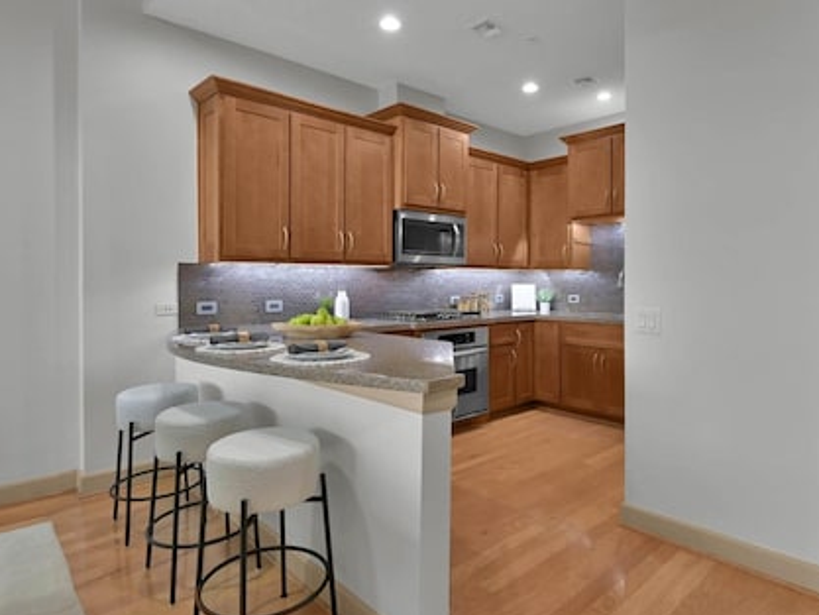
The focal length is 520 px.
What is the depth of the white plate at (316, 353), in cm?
204.2
